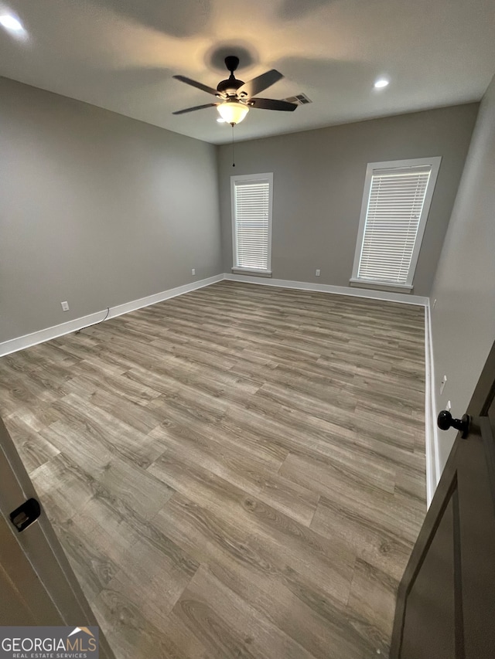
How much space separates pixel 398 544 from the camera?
1.25 metres

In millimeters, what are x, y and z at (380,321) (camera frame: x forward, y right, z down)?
(3744, 1883, -109)

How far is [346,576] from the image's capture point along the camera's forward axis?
113 cm

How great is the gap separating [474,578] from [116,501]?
5.18 ft

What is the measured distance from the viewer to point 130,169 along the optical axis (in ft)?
12.5

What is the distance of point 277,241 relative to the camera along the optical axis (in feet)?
17.2

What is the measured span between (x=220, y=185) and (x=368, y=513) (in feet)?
19.1

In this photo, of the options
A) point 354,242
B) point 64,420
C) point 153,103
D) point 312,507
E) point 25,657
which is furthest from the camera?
point 354,242

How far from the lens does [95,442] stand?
1.82m

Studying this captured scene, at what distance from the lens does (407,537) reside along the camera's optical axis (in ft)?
4.17

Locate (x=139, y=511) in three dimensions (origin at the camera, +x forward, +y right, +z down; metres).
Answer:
(1.40, -0.57, 0.96)

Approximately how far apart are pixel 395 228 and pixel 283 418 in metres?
3.75

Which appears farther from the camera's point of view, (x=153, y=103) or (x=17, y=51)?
(x=153, y=103)

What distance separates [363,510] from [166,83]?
3.95 metres

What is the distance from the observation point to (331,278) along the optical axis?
4.93 m

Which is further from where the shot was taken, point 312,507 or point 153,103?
point 153,103

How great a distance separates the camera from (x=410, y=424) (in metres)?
1.96

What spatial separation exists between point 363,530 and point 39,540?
139cm

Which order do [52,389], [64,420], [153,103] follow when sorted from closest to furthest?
[64,420], [52,389], [153,103]

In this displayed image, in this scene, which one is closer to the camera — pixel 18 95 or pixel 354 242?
pixel 18 95

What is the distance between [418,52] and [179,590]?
390 cm

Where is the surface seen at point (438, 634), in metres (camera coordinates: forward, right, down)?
(0.55, 0.40, 0.64)

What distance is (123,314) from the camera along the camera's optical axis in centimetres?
416
